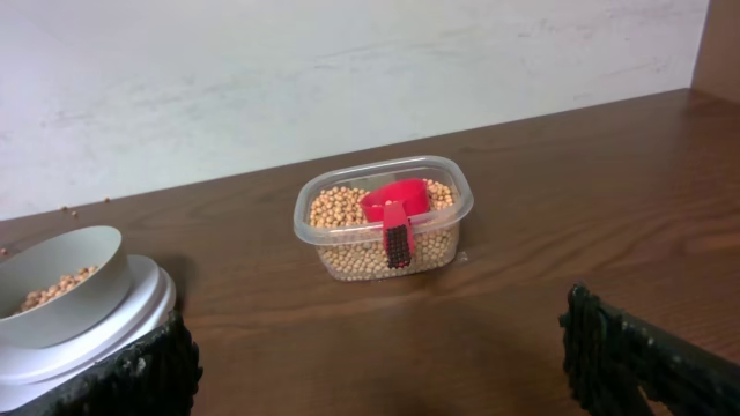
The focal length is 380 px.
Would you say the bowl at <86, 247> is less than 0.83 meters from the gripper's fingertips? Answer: yes
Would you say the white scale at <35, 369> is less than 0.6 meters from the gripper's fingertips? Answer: yes
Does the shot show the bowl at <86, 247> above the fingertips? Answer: yes
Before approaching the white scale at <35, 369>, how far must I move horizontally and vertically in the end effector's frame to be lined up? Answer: 0.259 meters to the left; 0.165 meters down
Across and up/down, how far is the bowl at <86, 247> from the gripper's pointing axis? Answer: 0.277 meters to the left; 0.118 meters down
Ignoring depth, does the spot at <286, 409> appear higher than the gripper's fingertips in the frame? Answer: no
